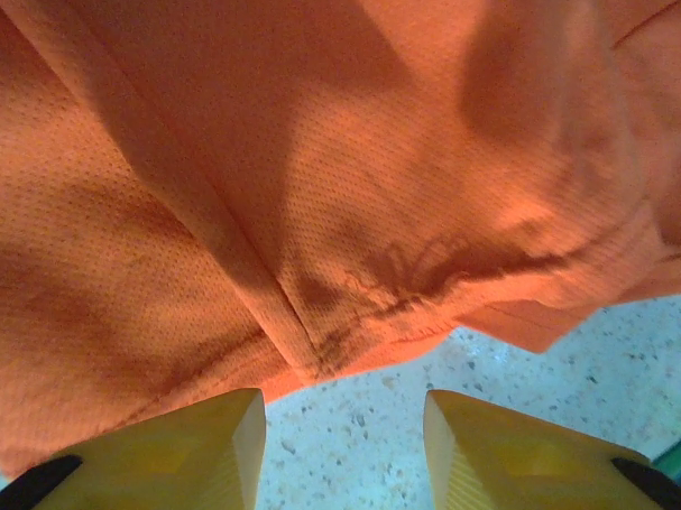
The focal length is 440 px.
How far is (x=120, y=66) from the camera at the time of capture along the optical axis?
4.34 inches

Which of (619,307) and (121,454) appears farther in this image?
(619,307)

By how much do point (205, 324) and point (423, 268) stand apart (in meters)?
0.069

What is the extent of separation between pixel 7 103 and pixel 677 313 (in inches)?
9.84

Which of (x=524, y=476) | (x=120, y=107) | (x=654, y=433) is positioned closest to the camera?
(x=524, y=476)

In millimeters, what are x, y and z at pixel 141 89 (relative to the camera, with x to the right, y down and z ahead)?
(-52, -43, 112)

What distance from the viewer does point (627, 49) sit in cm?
15.7

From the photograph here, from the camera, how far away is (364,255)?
134mm

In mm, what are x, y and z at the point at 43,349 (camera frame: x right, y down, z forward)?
(-78, 25, 113)

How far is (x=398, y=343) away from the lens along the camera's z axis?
14.5 centimetres

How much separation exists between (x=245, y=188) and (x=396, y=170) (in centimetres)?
4.6

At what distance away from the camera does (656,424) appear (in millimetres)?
197

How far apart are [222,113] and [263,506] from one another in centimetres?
12.9

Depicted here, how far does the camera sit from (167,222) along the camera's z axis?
0.390 ft

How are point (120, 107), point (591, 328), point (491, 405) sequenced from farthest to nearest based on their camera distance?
1. point (591, 328)
2. point (120, 107)
3. point (491, 405)

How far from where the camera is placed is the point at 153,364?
0.124 m

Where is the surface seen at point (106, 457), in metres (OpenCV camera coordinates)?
(-0.035, 0.030, 0.064)

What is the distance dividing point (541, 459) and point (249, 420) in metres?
0.051

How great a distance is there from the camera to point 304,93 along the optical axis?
0.395 feet

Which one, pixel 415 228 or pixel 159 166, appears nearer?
pixel 159 166

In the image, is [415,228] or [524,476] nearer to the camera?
[524,476]

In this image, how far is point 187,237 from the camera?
0.397 ft
